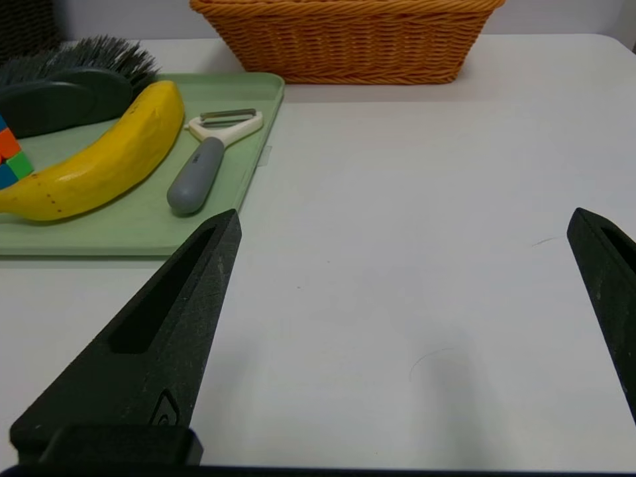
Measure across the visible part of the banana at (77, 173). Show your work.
True span ≈ 15.4 cm
Edge pixels: (12, 213), (183, 110)
Span in pixels = sqrt((183 - 12)^2 + (213 - 110)^2) = 200 px
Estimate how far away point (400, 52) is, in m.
0.417
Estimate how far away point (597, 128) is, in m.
0.373
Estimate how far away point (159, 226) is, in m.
0.282
